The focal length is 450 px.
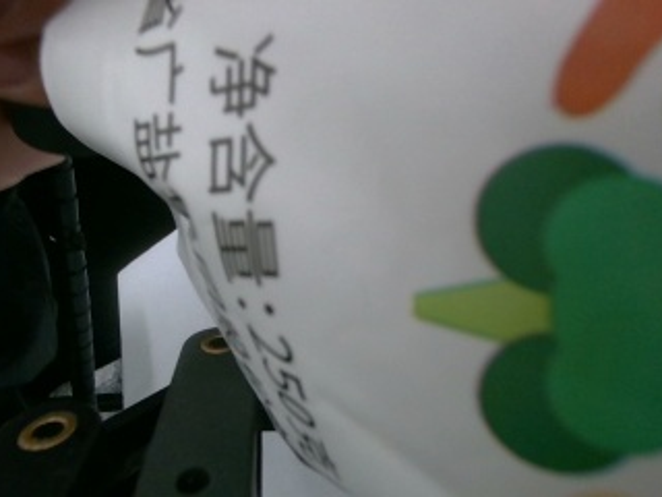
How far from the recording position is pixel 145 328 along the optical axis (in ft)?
1.027

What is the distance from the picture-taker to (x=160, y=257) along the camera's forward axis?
14.71 inches

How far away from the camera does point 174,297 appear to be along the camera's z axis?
0.323 m

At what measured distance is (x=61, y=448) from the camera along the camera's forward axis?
0.231 ft

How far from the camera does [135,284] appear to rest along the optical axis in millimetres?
363

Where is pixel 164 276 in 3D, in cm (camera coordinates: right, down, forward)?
(-13.1, 2.2, 34.9)

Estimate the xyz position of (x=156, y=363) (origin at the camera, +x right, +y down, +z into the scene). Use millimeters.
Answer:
(-112, 73, 282)

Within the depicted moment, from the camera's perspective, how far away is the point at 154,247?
39.6 centimetres

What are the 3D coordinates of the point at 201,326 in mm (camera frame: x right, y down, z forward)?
(-83, 50, 286)

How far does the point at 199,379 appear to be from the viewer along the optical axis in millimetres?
87

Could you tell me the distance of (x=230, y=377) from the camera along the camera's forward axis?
0.088m

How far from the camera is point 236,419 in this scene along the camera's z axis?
3.07 inches
